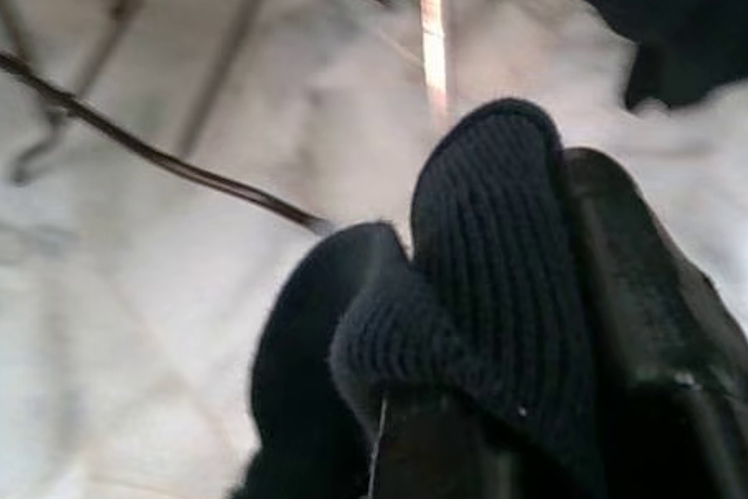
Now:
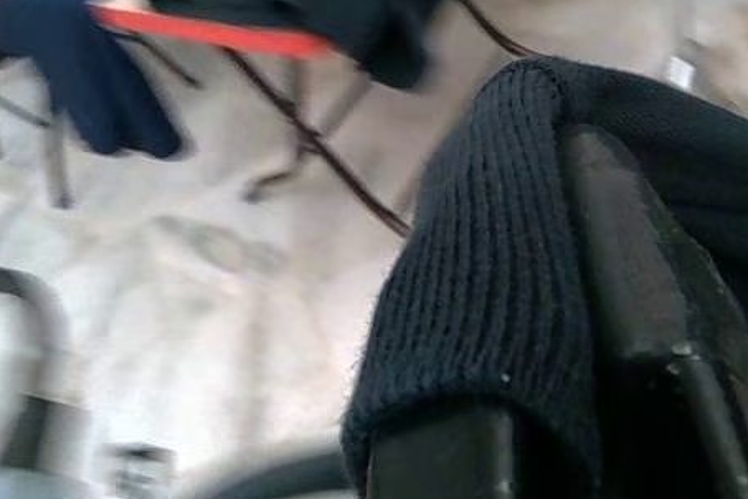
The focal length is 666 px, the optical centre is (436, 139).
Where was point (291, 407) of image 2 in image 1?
[110, 388]
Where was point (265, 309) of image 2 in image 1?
[58, 296]
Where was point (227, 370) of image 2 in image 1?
[26, 372]
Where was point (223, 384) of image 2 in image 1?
[25, 387]
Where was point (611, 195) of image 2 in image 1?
on the gripper
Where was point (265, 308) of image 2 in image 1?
[58, 294]
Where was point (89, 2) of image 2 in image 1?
out of view
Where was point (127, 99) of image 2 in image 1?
out of view
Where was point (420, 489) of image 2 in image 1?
on the gripper
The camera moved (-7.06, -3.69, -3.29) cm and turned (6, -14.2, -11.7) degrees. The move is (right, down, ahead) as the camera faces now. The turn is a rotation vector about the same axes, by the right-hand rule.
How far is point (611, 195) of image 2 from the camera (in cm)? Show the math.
Same point in image 1: it moves with the camera, so can't triangulate
Depth by eye ≈ 6.8 cm
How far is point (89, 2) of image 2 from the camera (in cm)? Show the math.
Same point in image 1: out of view, so can't triangulate
Depth by eye ≈ 50.7 cm
